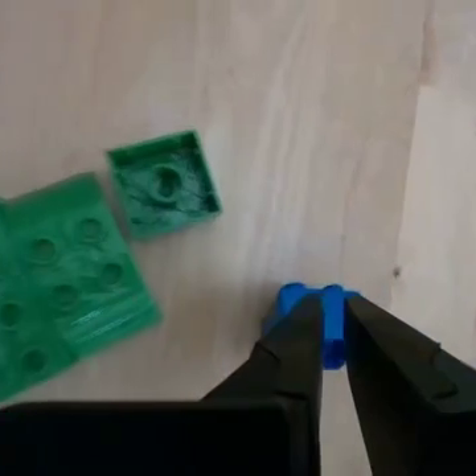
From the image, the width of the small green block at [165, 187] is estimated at 3 cm.
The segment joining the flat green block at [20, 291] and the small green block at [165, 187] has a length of 6 cm.
